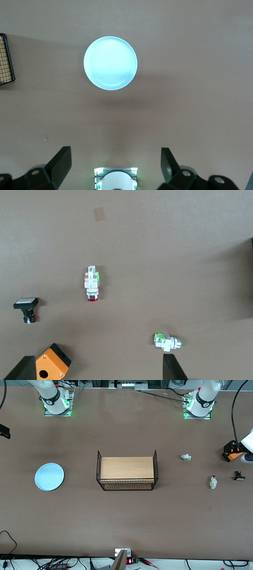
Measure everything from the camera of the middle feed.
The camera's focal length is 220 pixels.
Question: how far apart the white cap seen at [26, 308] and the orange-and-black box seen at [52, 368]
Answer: 15 cm.

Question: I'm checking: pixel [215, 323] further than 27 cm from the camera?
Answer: Yep.

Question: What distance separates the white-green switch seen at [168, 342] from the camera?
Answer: 52 cm.

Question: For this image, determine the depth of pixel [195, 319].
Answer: 54 cm.

